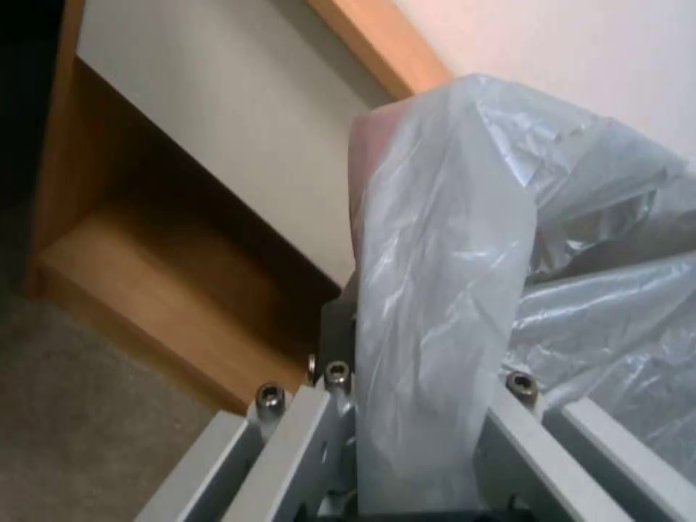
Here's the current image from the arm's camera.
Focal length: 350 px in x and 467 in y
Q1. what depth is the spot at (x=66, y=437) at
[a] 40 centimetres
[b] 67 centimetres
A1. a

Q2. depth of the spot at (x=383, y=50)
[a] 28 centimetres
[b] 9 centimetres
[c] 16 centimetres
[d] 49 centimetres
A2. a

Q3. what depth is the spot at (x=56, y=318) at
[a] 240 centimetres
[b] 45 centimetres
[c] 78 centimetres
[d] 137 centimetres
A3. b

